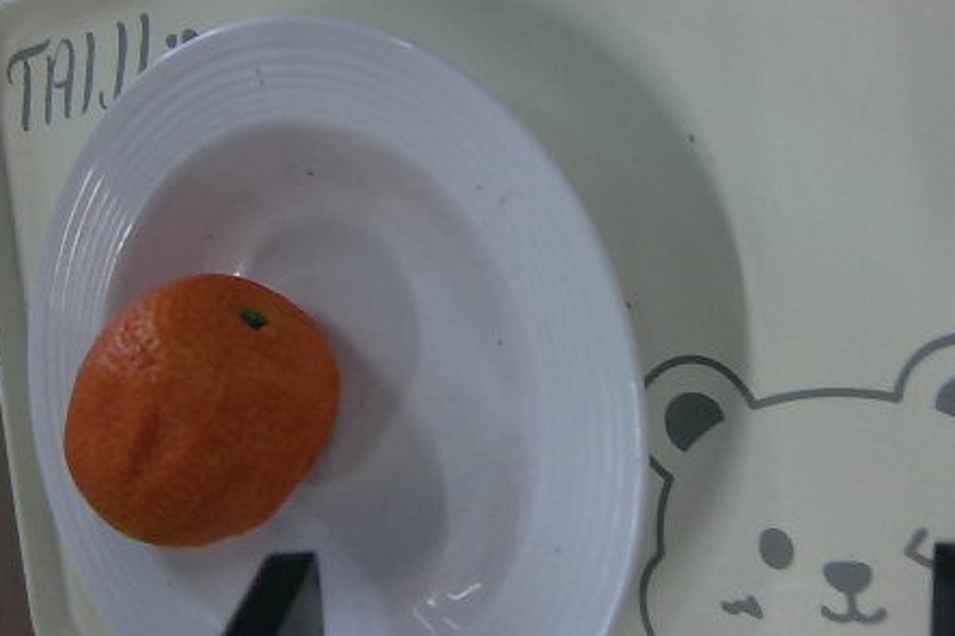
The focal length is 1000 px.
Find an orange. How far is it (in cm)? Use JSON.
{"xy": [203, 406], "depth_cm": 26.7}
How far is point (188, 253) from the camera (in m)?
0.322
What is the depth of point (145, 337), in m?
0.273
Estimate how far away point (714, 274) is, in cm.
25.8
